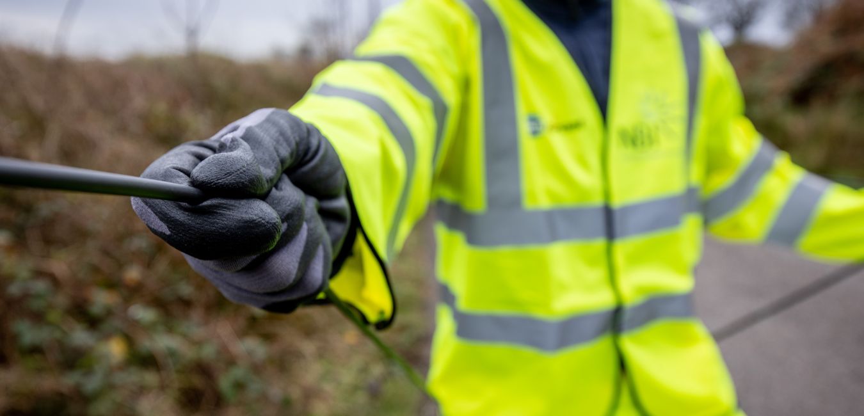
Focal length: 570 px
Planning a pinch grasp: is the grey work glove narrower than the 6.1 in finger gap? Answer yes or no. Yes.
Estimate depth: the grey work glove. ~11.8 in.
